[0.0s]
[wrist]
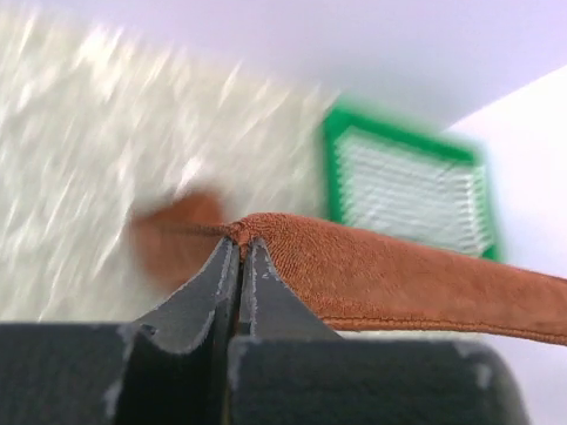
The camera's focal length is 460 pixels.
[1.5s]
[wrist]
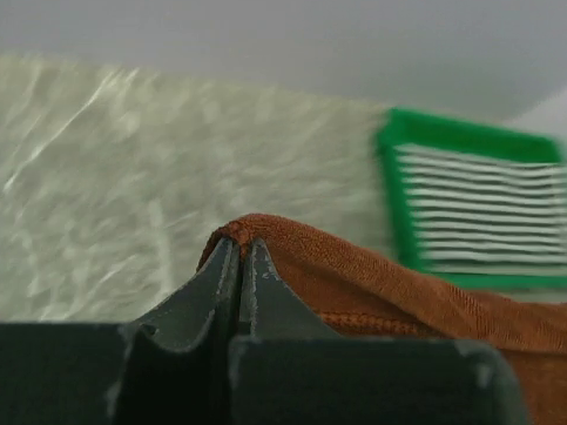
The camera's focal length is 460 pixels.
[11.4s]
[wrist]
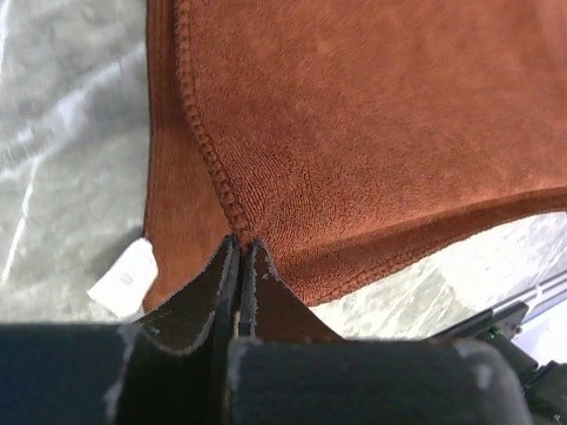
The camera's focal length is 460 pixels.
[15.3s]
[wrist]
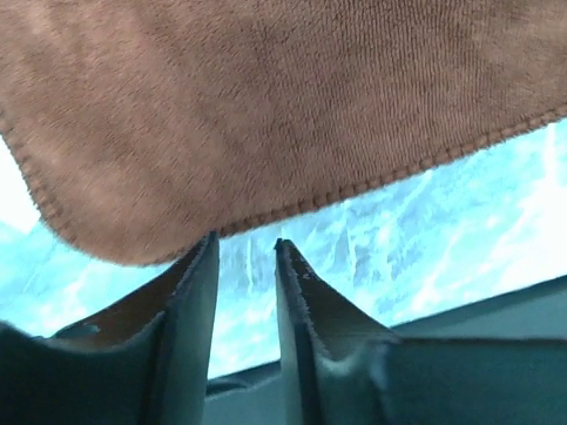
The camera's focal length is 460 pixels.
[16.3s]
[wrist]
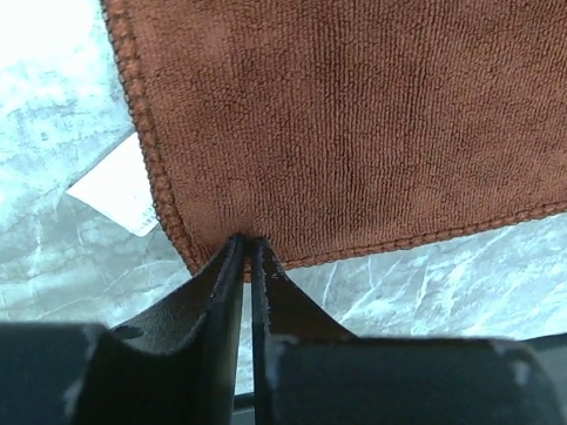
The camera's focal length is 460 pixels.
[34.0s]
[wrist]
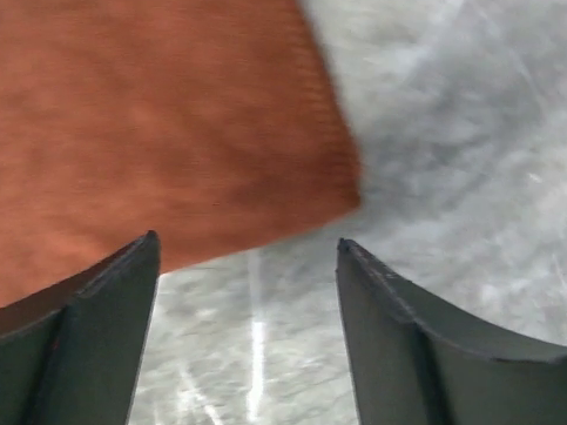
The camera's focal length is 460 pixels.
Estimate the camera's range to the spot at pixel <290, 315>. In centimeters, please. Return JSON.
{"result_cm": 22.3}
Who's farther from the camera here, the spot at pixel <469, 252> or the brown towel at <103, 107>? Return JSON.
{"result": "spot at pixel <469, 252>"}
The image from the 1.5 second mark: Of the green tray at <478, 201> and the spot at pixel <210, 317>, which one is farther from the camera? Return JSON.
{"result": "green tray at <478, 201>"}
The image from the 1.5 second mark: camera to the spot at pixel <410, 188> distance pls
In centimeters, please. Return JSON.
{"result_cm": 63.8}
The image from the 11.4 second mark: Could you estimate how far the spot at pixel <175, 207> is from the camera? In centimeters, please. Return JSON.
{"result_cm": 21.5}
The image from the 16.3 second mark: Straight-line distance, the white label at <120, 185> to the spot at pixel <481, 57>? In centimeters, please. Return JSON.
{"result_cm": 10.7}
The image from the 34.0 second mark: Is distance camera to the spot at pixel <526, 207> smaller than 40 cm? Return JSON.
{"result": true}
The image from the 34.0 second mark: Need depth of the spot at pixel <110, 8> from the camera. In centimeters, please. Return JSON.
{"result_cm": 16.9}
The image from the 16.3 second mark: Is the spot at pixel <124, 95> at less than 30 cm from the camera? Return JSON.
{"result": true}
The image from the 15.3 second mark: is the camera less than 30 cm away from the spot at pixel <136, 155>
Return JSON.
{"result": true}
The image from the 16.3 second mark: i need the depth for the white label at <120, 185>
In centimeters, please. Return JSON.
{"result_cm": 12.9}
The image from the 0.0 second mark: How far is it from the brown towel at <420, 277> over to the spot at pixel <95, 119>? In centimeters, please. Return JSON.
{"result_cm": 49.4}
